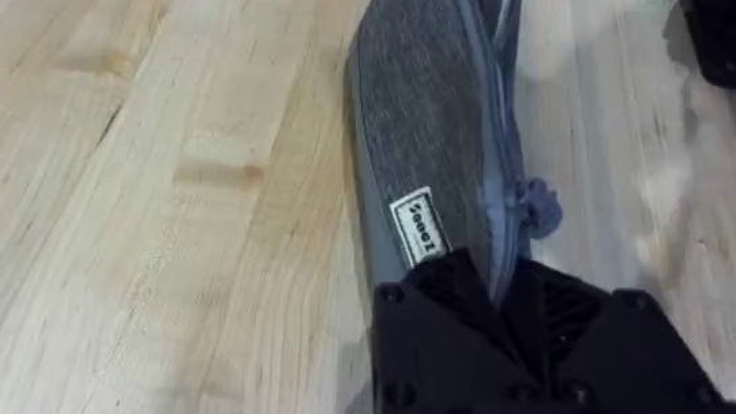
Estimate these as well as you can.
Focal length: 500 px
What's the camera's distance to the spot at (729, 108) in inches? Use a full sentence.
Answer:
Judging by eye, the spot at (729, 108) is 14.2in from the camera.
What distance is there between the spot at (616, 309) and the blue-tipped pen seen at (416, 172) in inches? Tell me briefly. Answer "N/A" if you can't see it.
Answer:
N/A
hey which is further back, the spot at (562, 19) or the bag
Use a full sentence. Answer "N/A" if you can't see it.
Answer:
From the camera's viewpoint, the farther of the spot at (562, 19) and the bag is the spot at (562, 19).
